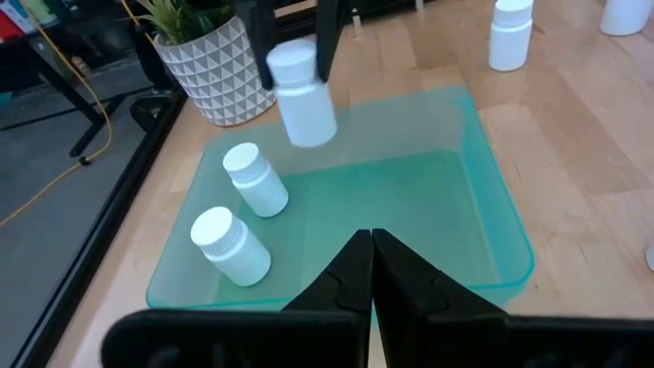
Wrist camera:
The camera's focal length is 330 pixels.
Q1. Would the cap at <291, 56> be narrow enough for fingers opened to 5 cm? True or false?
A1. True.

Q2. Is the bottle at <300, 88> less wide than 7 cm? True or false?
A2. True.

